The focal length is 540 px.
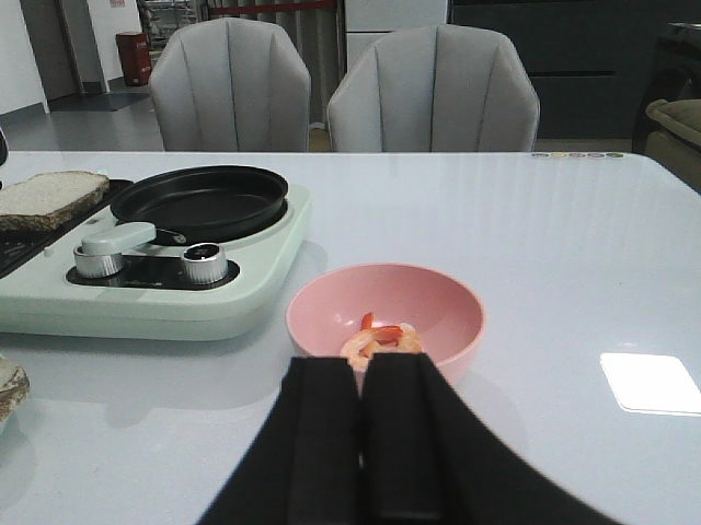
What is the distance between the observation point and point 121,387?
0.386m

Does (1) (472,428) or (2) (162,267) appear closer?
(1) (472,428)

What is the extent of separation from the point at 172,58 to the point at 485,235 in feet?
4.472

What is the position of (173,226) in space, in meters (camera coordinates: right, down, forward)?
(-0.143, -0.019, 0.445)

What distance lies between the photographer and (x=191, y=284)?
1.295ft

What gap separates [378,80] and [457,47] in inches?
7.65

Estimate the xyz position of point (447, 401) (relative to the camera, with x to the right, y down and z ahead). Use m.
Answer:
(0.017, 0.026, 0.094)

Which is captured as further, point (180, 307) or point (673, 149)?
point (673, 149)

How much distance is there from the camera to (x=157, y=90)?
1612mm

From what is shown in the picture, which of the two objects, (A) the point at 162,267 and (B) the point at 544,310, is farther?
(B) the point at 544,310

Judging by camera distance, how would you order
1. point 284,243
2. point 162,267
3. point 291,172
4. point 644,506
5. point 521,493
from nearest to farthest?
point 521,493 < point 644,506 < point 162,267 < point 284,243 < point 291,172

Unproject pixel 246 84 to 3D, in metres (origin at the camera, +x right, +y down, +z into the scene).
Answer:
(-0.321, -0.527, 1.725)

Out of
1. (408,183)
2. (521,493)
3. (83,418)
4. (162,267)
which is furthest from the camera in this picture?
(408,183)

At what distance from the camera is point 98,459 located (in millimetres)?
328

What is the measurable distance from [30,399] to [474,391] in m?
0.307

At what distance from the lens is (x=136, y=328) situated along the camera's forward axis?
39.2 cm

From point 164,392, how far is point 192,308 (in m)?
0.062

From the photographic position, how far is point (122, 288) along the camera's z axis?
15.48 inches

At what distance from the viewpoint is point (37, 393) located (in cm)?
38.3

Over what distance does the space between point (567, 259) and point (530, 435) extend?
25.4 centimetres

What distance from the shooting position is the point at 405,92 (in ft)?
4.231

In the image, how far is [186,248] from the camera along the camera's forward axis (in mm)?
405

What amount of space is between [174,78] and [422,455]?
68.30 inches
